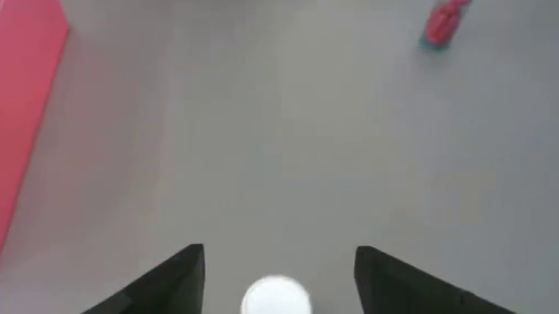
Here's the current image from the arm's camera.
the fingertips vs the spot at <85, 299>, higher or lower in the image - higher
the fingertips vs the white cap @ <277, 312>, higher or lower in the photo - higher
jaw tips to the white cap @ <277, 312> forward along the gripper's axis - 15 millimetres
